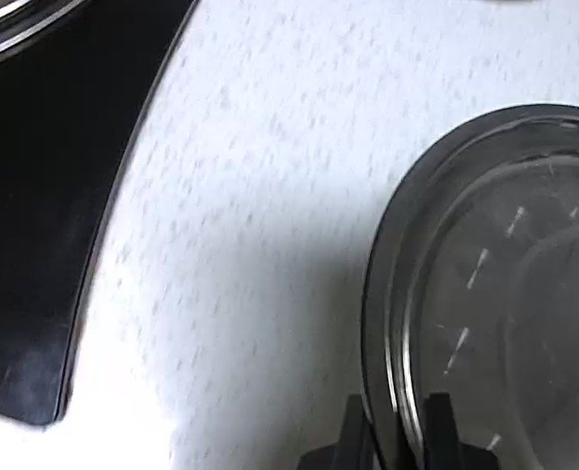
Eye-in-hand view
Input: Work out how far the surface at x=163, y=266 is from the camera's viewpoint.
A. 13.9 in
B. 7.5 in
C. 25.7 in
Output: B.
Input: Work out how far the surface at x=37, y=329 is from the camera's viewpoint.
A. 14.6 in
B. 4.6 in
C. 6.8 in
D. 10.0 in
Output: C.
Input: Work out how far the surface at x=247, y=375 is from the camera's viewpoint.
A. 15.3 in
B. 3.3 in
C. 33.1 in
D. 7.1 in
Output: D.
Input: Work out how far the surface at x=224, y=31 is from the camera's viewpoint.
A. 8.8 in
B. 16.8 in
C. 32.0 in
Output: A.
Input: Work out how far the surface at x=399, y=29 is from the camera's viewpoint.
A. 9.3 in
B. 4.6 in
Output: A.
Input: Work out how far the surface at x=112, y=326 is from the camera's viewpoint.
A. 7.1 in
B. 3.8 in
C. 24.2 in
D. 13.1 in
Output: A.
